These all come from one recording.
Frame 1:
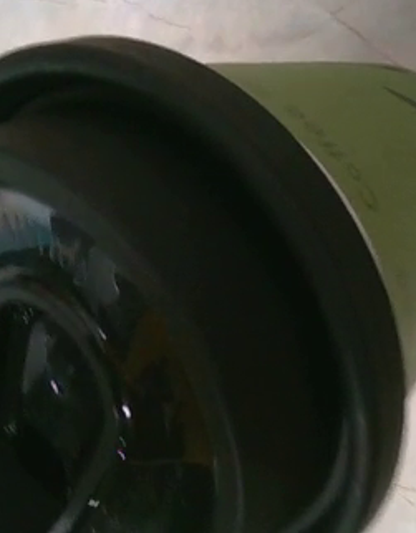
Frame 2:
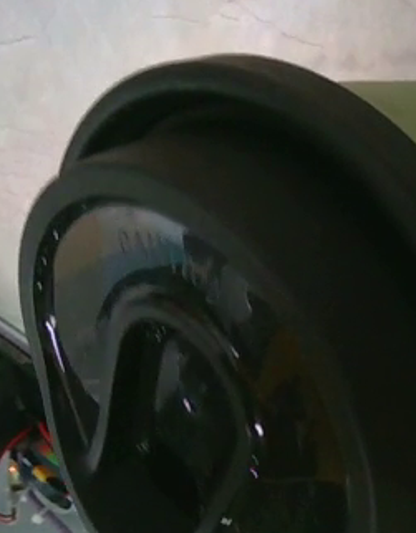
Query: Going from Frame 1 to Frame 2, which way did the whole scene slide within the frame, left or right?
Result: right
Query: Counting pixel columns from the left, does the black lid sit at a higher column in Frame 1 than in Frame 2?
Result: no
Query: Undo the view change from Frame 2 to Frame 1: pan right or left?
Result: left
